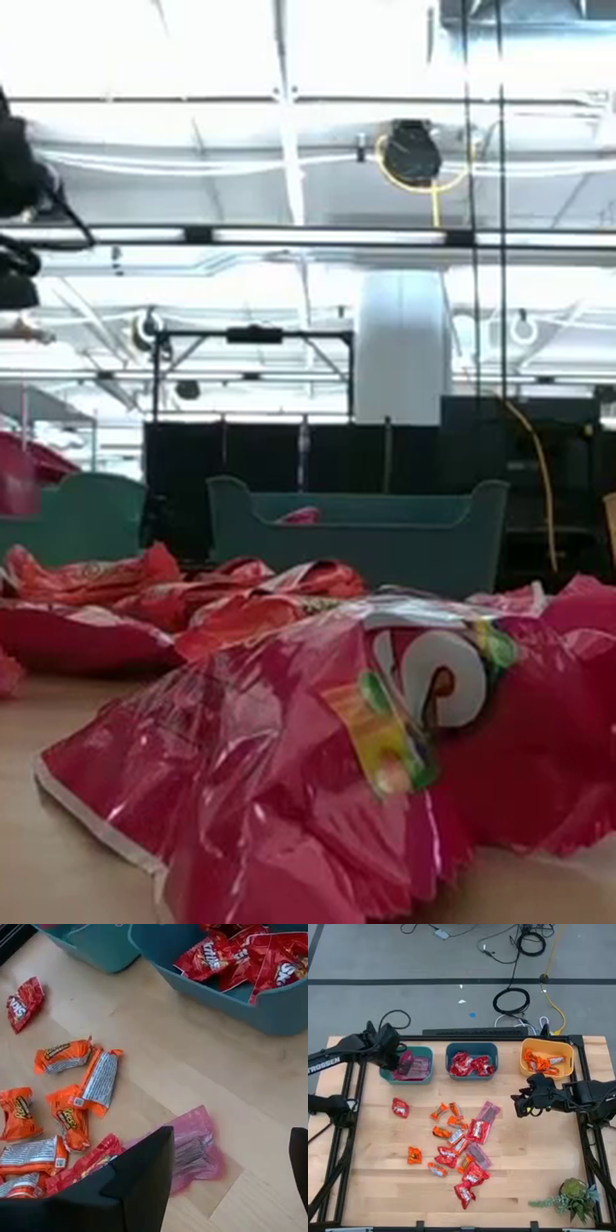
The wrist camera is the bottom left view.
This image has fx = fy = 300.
Input: What distance is pixel column 74, row 1157 from the camera at? (in inches) Round it.
Output: 12 inches.
Input: What distance is pixel column 75, row 1083 from the camera at? (in inches) Round it.
Output: 14 inches.
Input: nearer the camera? pixel column 166, row 1075 or pixel column 209, row 1144
Output: Pixel column 209, row 1144.
Input: Is the camera more than 20 inches away from pixel column 46, row 1111?
Output: No.
